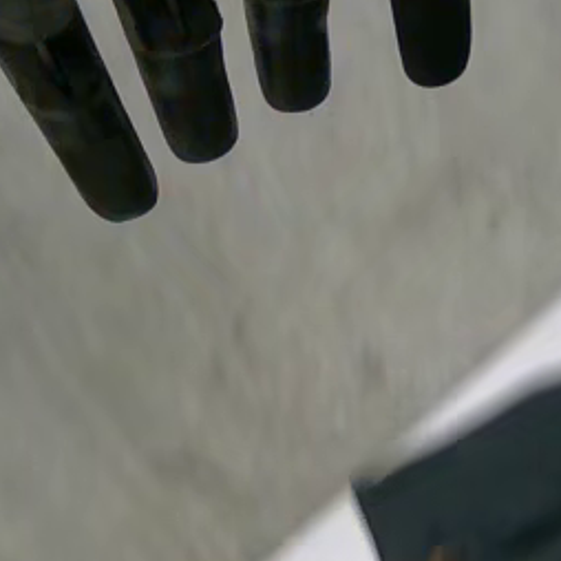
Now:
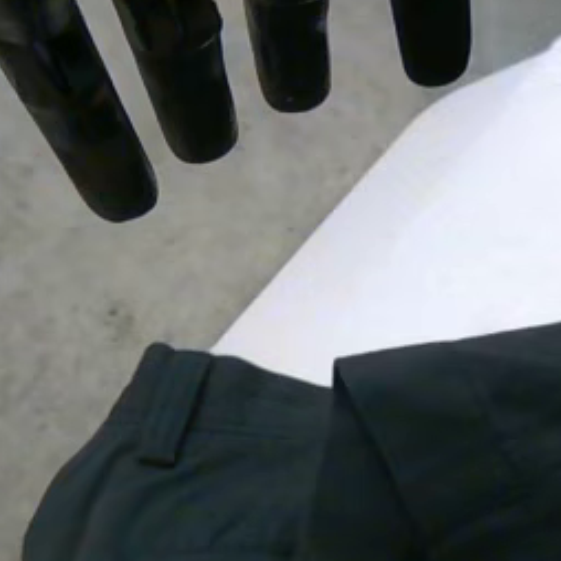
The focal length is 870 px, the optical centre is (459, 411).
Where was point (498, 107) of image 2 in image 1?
out of view
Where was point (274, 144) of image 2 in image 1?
[526, 225]
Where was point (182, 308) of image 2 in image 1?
[425, 359]
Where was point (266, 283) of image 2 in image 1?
[501, 347]
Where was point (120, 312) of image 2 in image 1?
[373, 359]
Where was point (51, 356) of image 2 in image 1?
[311, 391]
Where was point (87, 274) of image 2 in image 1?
[350, 323]
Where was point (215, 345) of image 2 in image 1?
[450, 398]
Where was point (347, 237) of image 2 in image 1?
out of view
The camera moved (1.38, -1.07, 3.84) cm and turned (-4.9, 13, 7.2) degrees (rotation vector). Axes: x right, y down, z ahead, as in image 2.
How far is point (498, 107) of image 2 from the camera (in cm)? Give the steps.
Match in image 1: out of view, so can't triangulate
Depth by eye ≈ 76.9 cm
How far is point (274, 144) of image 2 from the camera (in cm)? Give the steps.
Match in image 1: (526, 225)
Lens distortion: small
With the camera's turn undone = (526, 225) rotated by (4.9, -13, -7.2) degrees = (297, 148)
Parallax in x = 297 - 274 = 23 px
Pixels from centre = 297 - 459 = -162 px
Depth = (focal length · move right - pixels from centre · move ahead) / parallax = (870 · 1.38 - (-162) · 3.84) / 23 = (1200.6 - (-622.08)) / 23 = 1822.68 / 23 = 79.2 cm
